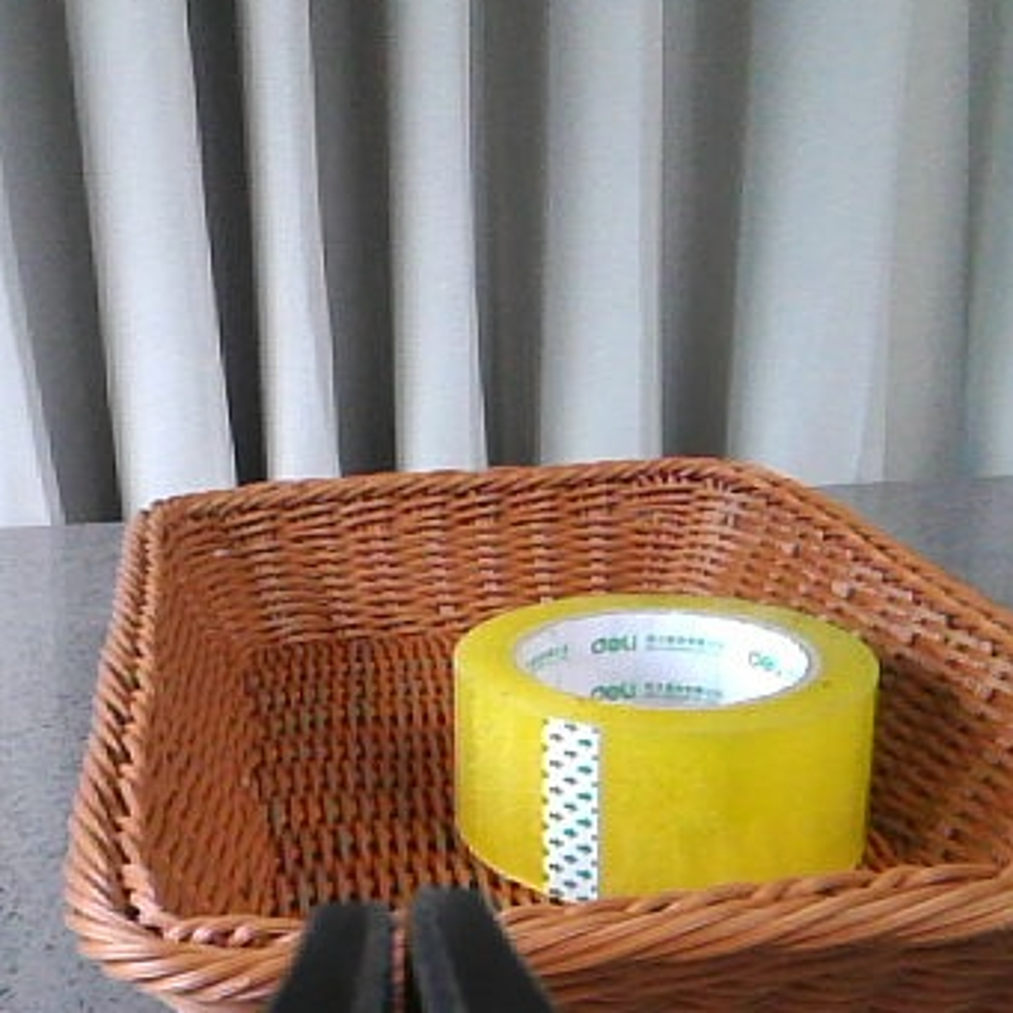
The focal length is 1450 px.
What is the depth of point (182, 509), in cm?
53.5
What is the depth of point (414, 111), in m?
0.700
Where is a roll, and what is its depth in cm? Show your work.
Pixel: (666, 747)
Endpoints: (454, 751), (870, 742)
Span in the image = sqrt((870 - 454)^2 + (751 - 742)^2) = 416 px
True span ≈ 10.4 cm
Distance = focal length * true span / span in the image = 1450 * 10.4 / 416 = 36.2 cm
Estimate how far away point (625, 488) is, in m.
0.562
